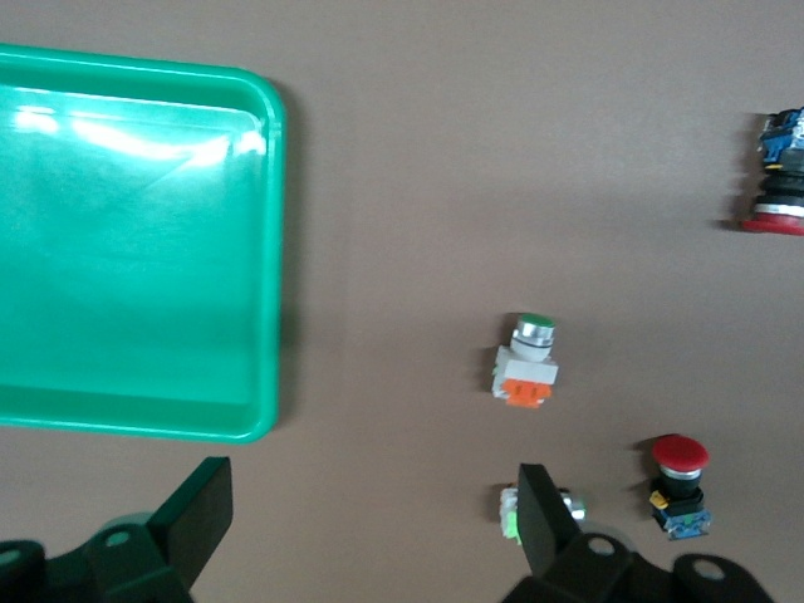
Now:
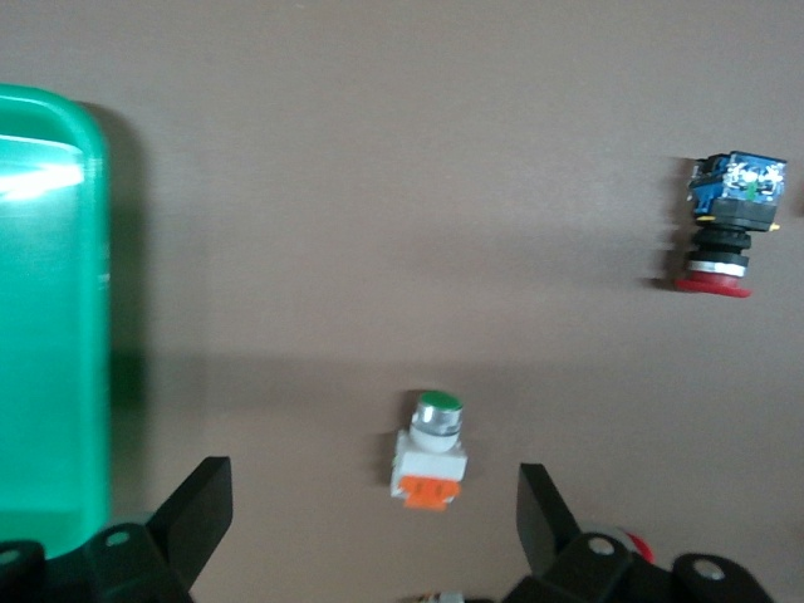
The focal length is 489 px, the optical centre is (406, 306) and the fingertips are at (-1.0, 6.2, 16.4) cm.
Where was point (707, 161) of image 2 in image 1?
[779, 116]
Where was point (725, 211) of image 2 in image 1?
[792, 160]
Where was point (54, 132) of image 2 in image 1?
[246, 103]
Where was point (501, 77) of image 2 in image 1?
[598, 45]
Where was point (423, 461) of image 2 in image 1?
[523, 368]
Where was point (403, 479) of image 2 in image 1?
[506, 382]
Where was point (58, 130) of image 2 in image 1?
[249, 101]
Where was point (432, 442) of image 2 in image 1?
[530, 353]
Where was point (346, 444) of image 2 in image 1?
[456, 356]
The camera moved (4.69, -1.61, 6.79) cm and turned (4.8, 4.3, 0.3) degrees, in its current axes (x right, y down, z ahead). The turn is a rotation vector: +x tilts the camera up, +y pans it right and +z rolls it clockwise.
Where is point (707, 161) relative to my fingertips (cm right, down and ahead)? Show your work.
Match in image 1: (779, 116)
Lens distortion: small
Without the rotation = (779, 116) rotated by (-4.8, -4.3, -0.3) degrees = (714, 168)
Parallax in x = 714 - 707 = 7 px, too small to triangulate
Depth by eye ≈ 27.2 cm
Right of the camera ≈ 17.0 cm
Down from the camera ≈ -8.2 cm
Offset = (right, down, depth) - fingertips = (17.0, -8.2, 27.2) - (-1.0, 6.2, 16.4) = (18.0, -14.4, 10.8) cm
Between the fingers? no
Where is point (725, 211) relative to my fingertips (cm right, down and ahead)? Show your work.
Match in image 1: (792, 160)
Lens distortion: small
Without the rotation = (792, 160) rotated by (-4.8, -4.3, -0.3) degrees = (728, 208)
Parallax in x = 728 - 725 = 3 px, too small to triangulate
Depth by eye ≈ 26.0 cm
Right of the camera ≈ 17.2 cm
Down from the camera ≈ -5.1 cm
Offset = (right, down, depth) - fingertips = (17.2, -5.1, 26.0) - (-1.0, 6.2, 16.4) = (18.2, -11.3, 9.6) cm
Between the fingers? no
